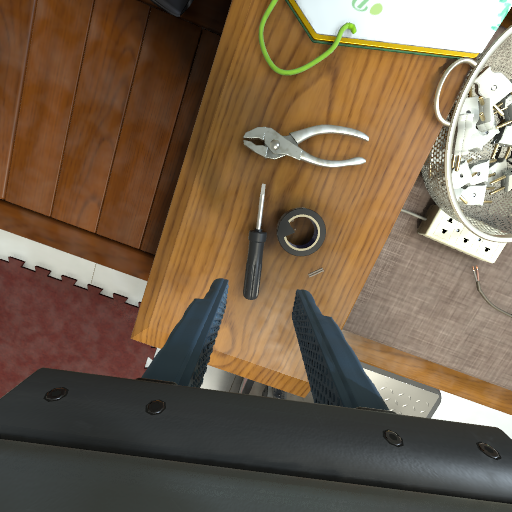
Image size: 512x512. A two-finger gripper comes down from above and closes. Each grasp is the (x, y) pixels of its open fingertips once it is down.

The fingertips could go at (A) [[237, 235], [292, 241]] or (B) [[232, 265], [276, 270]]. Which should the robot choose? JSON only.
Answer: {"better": "B", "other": "blocked"}

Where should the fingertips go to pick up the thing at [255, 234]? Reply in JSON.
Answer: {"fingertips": [[241, 249], [269, 254]]}

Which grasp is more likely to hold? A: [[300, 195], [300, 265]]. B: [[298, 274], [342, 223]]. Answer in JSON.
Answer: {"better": "A", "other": "slips"}

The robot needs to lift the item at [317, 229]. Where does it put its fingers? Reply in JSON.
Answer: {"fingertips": [[277, 256], [322, 205]]}

